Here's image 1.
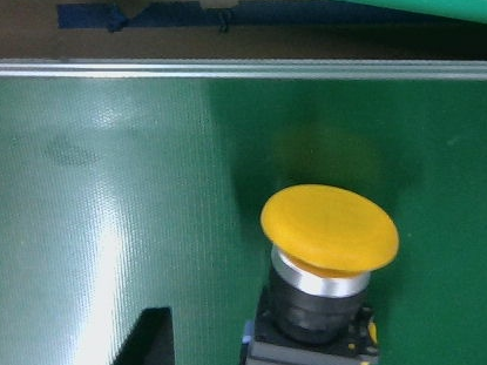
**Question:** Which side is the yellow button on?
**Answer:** right

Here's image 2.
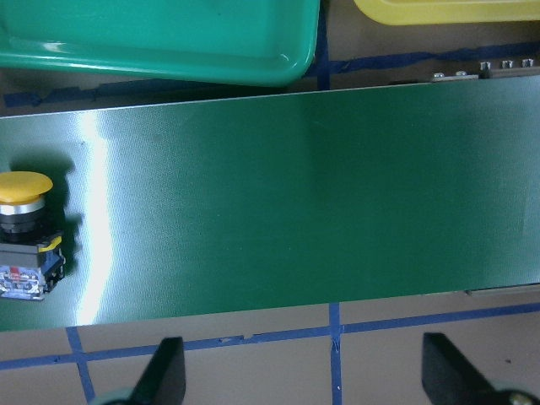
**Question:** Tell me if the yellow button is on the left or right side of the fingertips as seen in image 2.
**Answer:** left

